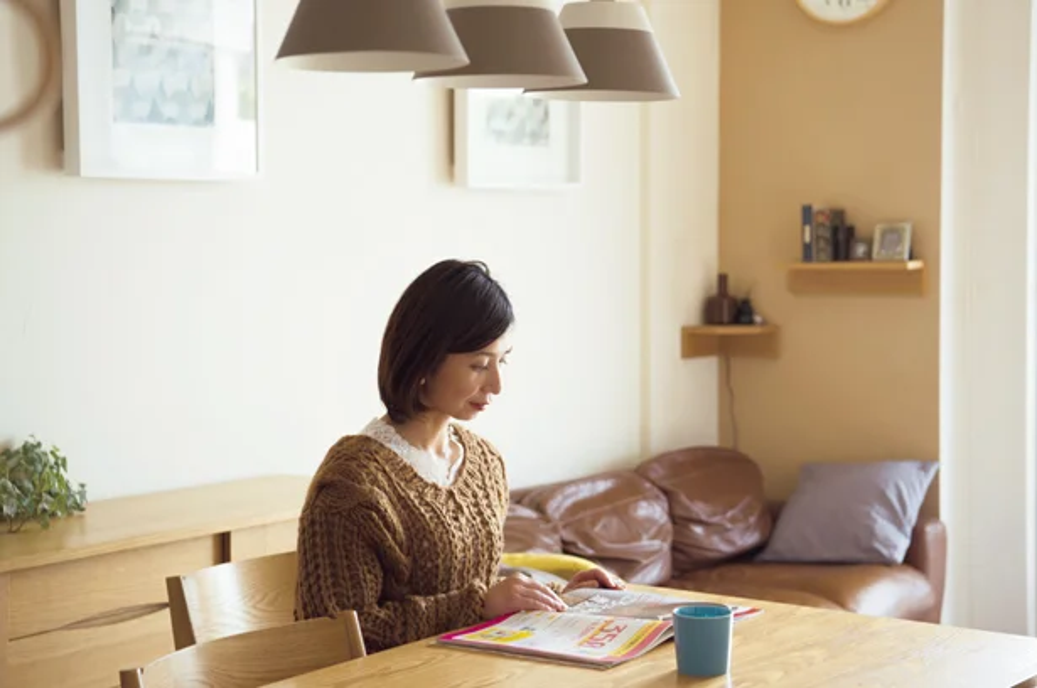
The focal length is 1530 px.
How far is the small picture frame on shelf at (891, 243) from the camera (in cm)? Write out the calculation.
Edge pixels: (872, 241), (911, 241)
True size ≈ 13.0 cm
Size in pixels = 911 − 872 = 39 px
Distance = focal length × true size / size in pixels = 1530 × 13.0 / 39 = 510.0 cm
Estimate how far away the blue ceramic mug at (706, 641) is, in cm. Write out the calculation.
Edge pixels: (703, 603), (703, 678)
True size ≈ 11.0 cm
Size in pixels = 678 − 603 = 75 px
Distance = focal length × true size / size in pixels = 1530 × 11.0 / 75 = 224.4 cm
